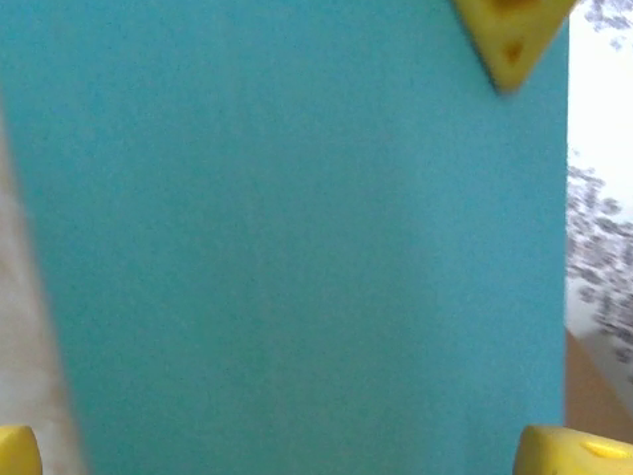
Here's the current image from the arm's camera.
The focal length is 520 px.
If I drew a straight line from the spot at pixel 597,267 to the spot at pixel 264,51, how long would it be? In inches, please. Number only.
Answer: 19.4
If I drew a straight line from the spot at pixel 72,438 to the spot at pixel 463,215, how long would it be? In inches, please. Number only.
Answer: 7.6
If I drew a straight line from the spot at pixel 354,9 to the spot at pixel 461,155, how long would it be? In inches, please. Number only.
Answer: 1.6
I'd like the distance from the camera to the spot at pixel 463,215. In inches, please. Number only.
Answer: 4.6
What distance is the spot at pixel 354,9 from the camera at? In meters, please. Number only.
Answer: 0.088
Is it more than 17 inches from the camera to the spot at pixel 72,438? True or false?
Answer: False.
